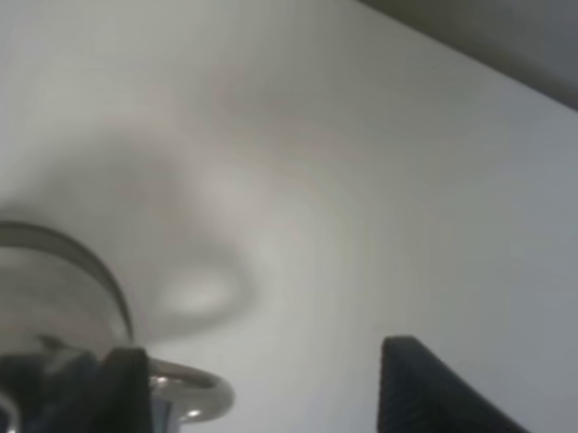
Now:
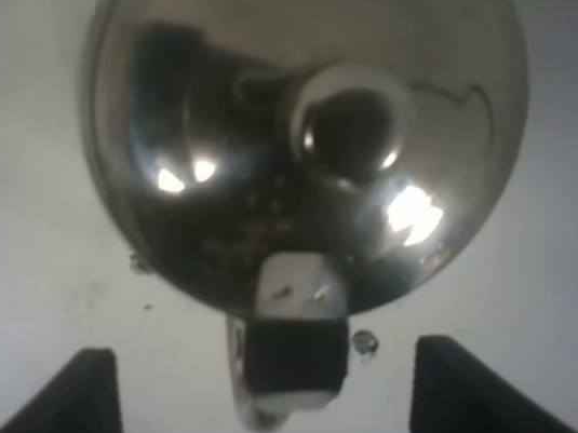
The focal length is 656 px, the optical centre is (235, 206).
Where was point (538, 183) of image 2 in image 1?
out of view
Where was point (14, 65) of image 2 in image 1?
out of view
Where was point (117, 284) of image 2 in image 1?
out of view
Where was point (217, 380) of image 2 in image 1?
out of view
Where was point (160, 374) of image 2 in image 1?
out of view
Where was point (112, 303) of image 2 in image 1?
out of view
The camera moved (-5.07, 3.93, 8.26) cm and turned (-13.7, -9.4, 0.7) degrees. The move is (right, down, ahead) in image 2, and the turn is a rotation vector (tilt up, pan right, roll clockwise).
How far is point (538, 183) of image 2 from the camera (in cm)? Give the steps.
Match in image 1: out of view, so can't triangulate
Depth: about 22.9 cm
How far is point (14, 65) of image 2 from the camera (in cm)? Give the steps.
Match in image 1: out of view, so can't triangulate
Depth: about 19.6 cm
